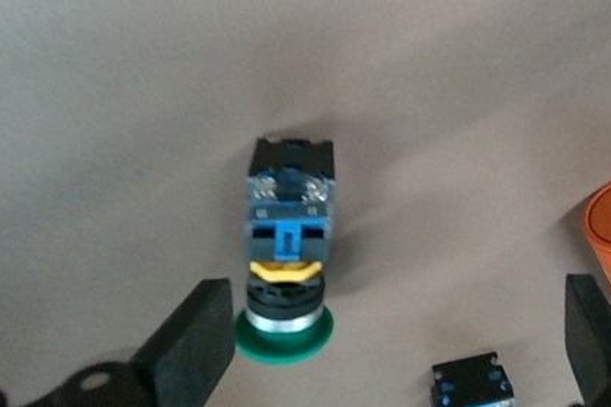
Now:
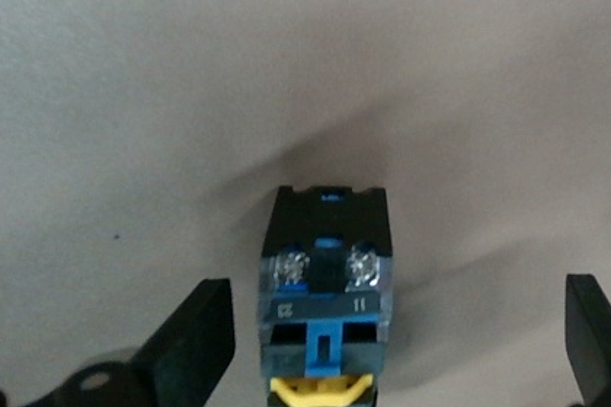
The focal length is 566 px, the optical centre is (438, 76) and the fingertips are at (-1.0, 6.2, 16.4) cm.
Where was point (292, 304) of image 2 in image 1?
[266, 210]
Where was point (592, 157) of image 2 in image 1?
[483, 124]
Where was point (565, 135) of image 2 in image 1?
[462, 107]
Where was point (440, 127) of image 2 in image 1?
[372, 98]
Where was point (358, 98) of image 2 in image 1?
[314, 76]
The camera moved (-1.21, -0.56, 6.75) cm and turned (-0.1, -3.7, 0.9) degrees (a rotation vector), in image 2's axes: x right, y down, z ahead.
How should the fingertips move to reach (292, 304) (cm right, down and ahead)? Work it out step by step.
Same point in image 1: (266, 210)
Lens distortion: small
With the camera's turn undone = (266, 210) rotated by (0.1, 3.7, -0.9) degrees = (307, 209)
Parallax in y = 209 − 304 = -95 px
Pixels from centre = 209 − 76 = 133 px
Depth = (focal length × move down − pixels from centre × move ahead) / parallax = (566 × (-0.56) − 133 × 6.75) / (-95) = (-316.96 − 897.75) / (-95) = -1214.71 / (-95) = 12.8 cm
Right of the camera = (x − centre x) × depth / focal length = (292 − 438) × 12.8 / 566 = -3.3 cm
Down from the camera = (y − centre y) × depth / focal length = (304 − 76) × 12.8 / 566 = 5.2 cm
From the fingertips = (right, down, depth) − fingertips = (-3.3, 5.2, 12.8) − (-1.0, 6.2, 16.4) = (-2.3, -1.0, -3.6) cm
Between the fingers? maybe
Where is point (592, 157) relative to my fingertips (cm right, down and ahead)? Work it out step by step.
Same point in image 1: (483, 124)
Lens distortion: small
With the camera's turn undone = (483, 124) rotated by (0.1, 3.7, -0.9) degrees = (521, 122)
Parallax in x = 521 − 592 = -71 px
Pixels from centre = 521 − 438 = 83 px
Depth = (focal length × move right − pixels from centre × move ahead) / parallax = (566 × (-1.21) − 83 × 6.75) / (-71) = (-684.86 − 560.25) / (-71) = -1245.11 / (-71) = 17.5 cm
Right of the camera = (x − centre x) × depth / focal length = (592 − 438) × 17.5 / 566 = 4.8 cm
Down from the camera = (y − centre y) × depth / focal length = (157 − 76) × 17.5 / 566 = 2.5 cm
From the fingertips = (right, down, depth) − fingertips = (4.8, 2.5, 17.5) − (-1.0, 6.2, 16.4) = (5.8, -3.7, 1.1) cm
Between the fingers? no
